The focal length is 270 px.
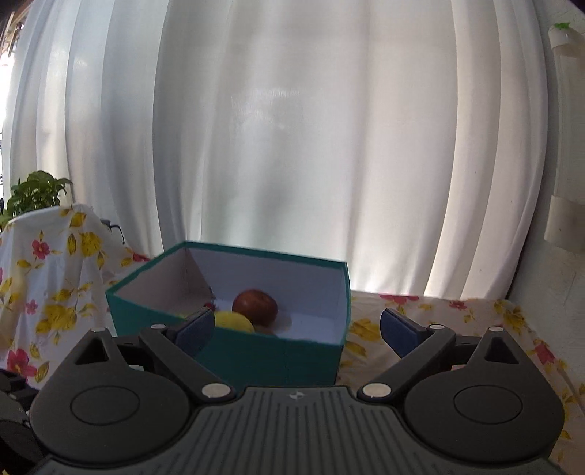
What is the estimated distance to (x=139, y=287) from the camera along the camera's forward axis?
1.106 ft

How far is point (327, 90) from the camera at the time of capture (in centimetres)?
42.6

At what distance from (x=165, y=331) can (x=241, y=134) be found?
1.493 ft

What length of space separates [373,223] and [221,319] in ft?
1.099

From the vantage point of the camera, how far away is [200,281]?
1.563 ft

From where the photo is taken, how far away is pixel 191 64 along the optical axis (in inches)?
16.49

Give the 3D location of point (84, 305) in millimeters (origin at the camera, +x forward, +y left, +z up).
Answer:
(357, 366, -104)

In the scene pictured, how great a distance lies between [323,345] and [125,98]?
2.107 ft

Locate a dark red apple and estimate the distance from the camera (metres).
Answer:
(255, 306), 0.388 metres

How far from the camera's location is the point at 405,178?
1.502 ft

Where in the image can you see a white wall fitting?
[565, 146]

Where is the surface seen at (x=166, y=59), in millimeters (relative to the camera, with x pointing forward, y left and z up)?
(408, 261, 375)

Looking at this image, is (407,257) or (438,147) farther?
(407,257)

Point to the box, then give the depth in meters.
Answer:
[256,351], 0.245 meters

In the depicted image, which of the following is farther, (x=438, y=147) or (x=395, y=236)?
(x=395, y=236)

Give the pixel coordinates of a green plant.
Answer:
[35,194]

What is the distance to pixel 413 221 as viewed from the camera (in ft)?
1.588

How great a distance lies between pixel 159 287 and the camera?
0.391 meters

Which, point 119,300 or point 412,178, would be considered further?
point 412,178

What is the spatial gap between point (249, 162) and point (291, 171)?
0.268ft

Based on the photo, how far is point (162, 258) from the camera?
39.5 centimetres

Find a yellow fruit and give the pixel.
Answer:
(234, 320)
